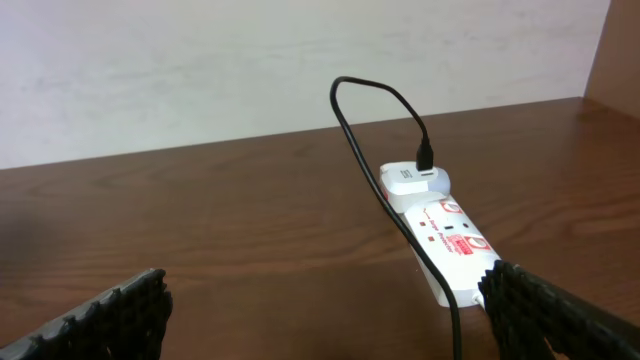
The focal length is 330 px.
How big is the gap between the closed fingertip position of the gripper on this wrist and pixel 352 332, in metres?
0.190

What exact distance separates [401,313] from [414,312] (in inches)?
0.42

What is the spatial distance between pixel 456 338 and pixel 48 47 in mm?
689

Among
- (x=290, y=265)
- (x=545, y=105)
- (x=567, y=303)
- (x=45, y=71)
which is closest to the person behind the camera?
(x=567, y=303)

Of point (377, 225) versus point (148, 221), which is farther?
point (148, 221)

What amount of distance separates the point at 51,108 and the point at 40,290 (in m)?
0.376

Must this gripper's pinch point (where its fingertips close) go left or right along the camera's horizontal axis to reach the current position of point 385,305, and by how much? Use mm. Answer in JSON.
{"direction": "right", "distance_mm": 59}

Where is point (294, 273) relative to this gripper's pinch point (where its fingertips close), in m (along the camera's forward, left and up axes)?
(0.226, 0.022, -0.059)

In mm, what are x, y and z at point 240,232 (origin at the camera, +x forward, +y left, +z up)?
(384, 91, -64)

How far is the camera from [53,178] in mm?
565

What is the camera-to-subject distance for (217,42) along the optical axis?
1.748ft

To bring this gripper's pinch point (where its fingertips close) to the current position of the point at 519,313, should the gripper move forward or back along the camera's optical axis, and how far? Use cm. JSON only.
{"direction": "back", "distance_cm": 1.9}

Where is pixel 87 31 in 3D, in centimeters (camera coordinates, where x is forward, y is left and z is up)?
(51.0, 36.5, 23.3)

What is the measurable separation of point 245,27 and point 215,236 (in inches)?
13.56

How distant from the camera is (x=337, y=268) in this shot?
1.050 ft

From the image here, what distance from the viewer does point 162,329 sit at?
0.097m

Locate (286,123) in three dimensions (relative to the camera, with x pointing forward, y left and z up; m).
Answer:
(0.614, 0.058, 0.104)

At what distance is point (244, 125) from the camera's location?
61.0cm

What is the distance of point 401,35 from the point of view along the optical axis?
54.8 centimetres

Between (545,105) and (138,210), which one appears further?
(545,105)

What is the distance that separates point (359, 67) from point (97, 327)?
1.848ft

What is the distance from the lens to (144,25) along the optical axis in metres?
0.512

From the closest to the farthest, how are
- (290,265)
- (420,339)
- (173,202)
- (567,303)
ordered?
(567,303) < (420,339) < (290,265) < (173,202)

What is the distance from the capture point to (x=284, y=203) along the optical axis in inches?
16.69

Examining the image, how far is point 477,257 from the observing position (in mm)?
276

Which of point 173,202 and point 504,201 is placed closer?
point 504,201

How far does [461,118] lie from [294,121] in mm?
306
